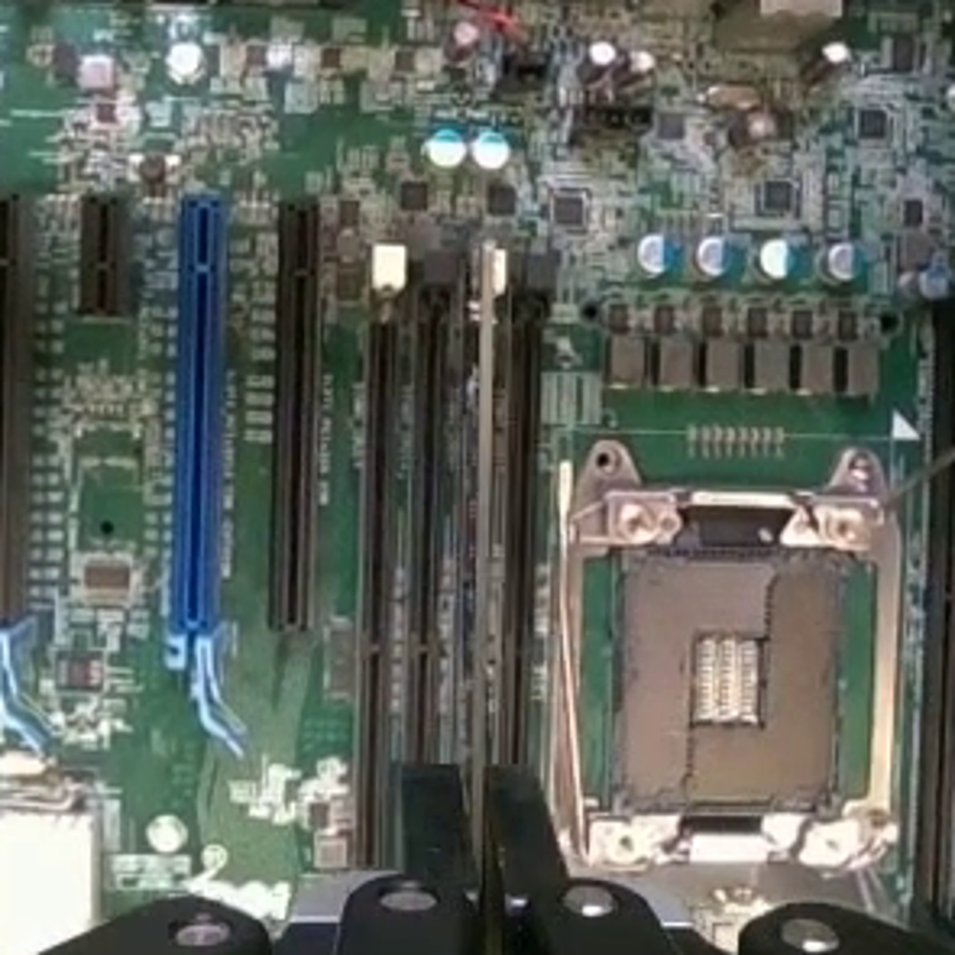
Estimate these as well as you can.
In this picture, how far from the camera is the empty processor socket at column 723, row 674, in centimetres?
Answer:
~27.8 cm
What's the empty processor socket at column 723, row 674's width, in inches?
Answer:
~1.9 in
